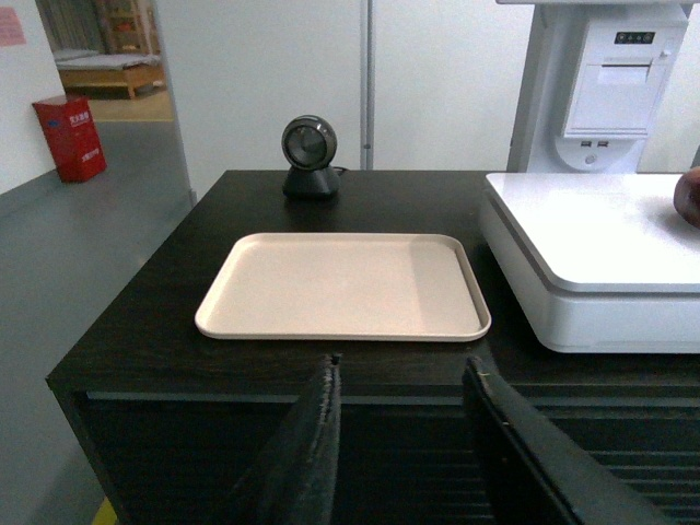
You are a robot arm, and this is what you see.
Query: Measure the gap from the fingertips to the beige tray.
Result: About 414 millimetres from the beige tray.
